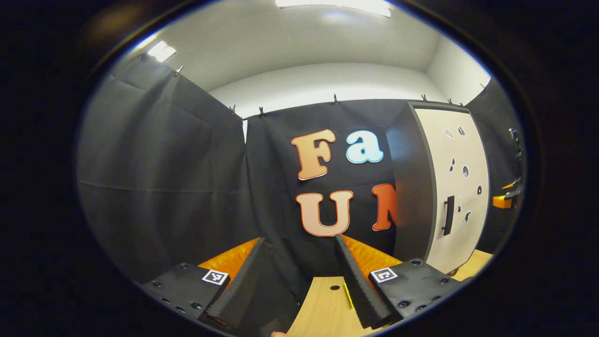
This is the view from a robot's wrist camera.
distance from camera to the spot at pixel (x=320, y=232) (cm)? 86.3
Looking at this photo, would you say the spot at pixel (x=317, y=91) is nearer to the camera than the spot at pixel (x=299, y=144)? True or false? false
Compute the depth of the spot at pixel (x=361, y=172) in camera coordinates. Give it in cm. 85.9
What is the depth value of the spot at pixel (x=211, y=209) (cm)? 68.2
the spot at pixel (x=266, y=188) vs the spot at pixel (x=398, y=91), which is further away spot at pixel (x=398, y=91)
